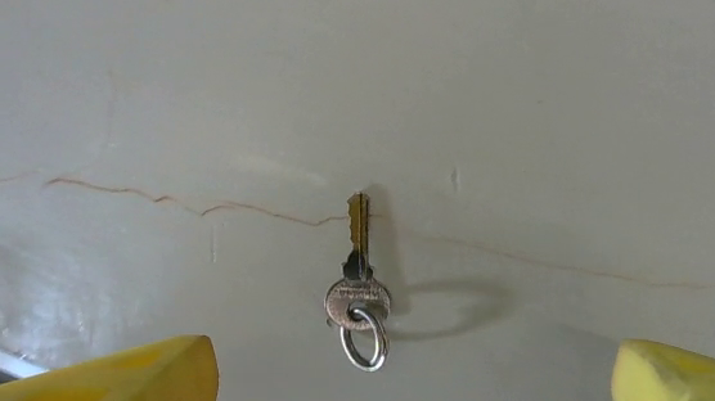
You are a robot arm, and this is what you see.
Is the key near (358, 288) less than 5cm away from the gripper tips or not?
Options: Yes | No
Yes
